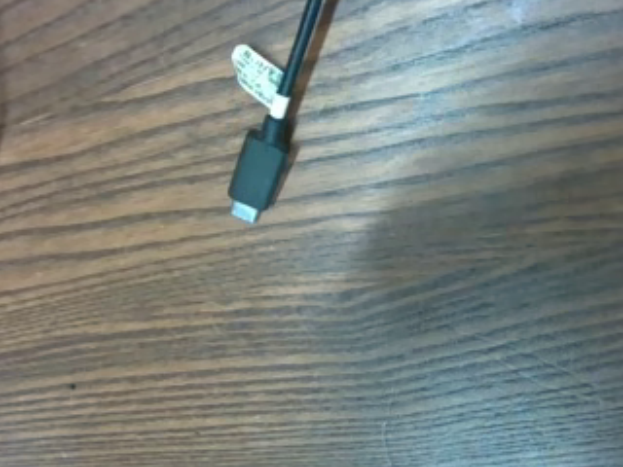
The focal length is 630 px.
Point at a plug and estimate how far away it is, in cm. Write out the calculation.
Position in the image: (265, 148)
Opposite edges: (237, 161), (283, 176)
Size in pixels = √((283 − 237)² + (176 − 161)²) = 48 px
True size ≈ 1.3 cm
Distance = focal length × true size / size in pixels = 630 × 1.3 / 48 = 17.1 cm
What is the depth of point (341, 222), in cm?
18.2
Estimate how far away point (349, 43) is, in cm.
16.6
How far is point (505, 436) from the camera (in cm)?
18.9
